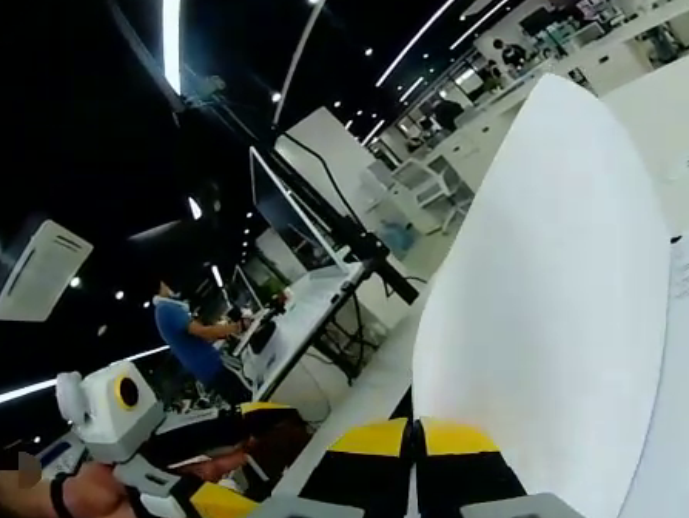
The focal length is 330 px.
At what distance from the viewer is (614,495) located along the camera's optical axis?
0.088 m

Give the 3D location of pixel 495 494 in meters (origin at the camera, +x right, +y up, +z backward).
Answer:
(0.033, -0.056, -0.056)

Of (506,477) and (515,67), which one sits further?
(515,67)

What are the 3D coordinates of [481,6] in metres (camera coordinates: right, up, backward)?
(2.099, 4.537, -4.095)

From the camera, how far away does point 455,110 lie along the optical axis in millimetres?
4254

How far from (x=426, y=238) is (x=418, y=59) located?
3455 mm

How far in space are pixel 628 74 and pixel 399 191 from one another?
8.528 feet

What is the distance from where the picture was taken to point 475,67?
15.083 ft

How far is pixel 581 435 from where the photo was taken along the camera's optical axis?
102 millimetres

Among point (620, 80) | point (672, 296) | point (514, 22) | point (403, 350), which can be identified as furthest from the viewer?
point (514, 22)

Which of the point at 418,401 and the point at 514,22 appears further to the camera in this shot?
the point at 514,22

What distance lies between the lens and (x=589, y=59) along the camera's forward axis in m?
1.338

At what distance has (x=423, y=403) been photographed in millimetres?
110

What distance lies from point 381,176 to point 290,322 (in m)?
3.366

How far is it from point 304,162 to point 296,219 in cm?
426.0

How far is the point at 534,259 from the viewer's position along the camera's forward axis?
12.5 cm

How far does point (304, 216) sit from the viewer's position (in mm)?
472

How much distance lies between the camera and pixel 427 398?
0.362 feet

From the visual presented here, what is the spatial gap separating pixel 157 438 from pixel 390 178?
11.860 feet

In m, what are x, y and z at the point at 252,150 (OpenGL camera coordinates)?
(-0.145, 0.163, -0.463)

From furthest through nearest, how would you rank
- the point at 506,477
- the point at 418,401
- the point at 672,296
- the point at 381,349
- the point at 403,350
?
the point at 381,349, the point at 403,350, the point at 672,296, the point at 418,401, the point at 506,477

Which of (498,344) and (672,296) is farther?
(672,296)

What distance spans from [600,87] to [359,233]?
2037 millimetres
